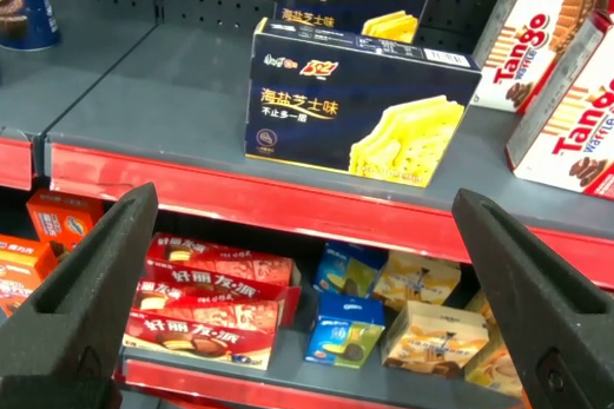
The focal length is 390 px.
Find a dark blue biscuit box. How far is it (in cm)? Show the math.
Position in the image: (349, 323)
Endpoints: (314, 326), (379, 336)
Size in pixels = sqrt((379 - 314)**2 + (336 - 326)**2) = 66 px
Real size ~ 8.3 cm
Distance = focal length * real size / size in pixels = 390 * 8.3 / 66 = 49.0 cm
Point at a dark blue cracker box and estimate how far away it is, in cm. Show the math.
Position in the image: (360, 98)
Endpoints: (251, 86), (460, 123)
Size in pixels = sqrt((460 - 251)**2 + (123 - 86)**2) = 212 px
Real size ~ 13.9 cm
Distance = focal length * real size / size in pixels = 390 * 13.9 / 212 = 25.6 cm
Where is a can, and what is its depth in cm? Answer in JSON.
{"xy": [21, 15], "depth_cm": 35.2}
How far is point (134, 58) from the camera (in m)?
0.39
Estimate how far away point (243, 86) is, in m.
0.37
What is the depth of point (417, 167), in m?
0.28
